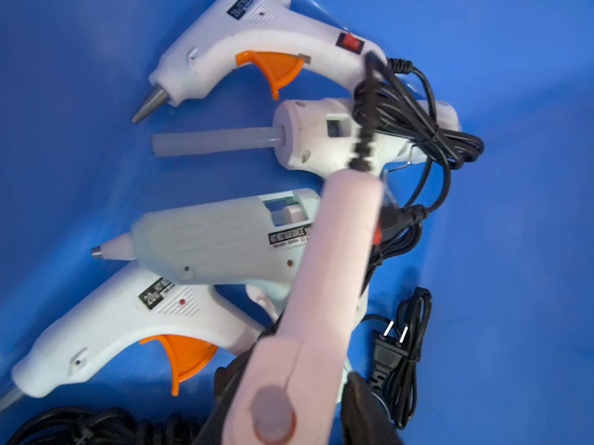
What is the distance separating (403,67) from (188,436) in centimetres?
24.2

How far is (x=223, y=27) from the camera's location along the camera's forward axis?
167 millimetres

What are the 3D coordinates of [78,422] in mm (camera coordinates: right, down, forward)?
(-104, 90, 131)

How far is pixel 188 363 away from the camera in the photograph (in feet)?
0.503

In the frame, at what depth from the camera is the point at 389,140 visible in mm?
192

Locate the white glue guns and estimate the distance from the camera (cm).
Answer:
(241, 48), 17.0 cm

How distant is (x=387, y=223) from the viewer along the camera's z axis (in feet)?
0.562

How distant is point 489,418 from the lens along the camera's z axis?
0.176 meters

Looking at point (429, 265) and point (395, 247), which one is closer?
point (395, 247)

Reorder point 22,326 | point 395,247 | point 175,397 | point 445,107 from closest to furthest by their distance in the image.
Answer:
point 22,326 → point 175,397 → point 395,247 → point 445,107

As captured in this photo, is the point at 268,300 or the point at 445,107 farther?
the point at 445,107

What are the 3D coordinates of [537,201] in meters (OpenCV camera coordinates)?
(0.173, -0.014, 0.202)

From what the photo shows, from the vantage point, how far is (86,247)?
0.477ft

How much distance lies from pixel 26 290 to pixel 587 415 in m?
0.281

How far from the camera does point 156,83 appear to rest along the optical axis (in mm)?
156

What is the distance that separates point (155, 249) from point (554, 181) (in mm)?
258

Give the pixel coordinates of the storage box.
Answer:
(23, 113)

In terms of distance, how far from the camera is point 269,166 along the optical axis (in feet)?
0.632

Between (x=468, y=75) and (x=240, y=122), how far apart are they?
7.29 inches
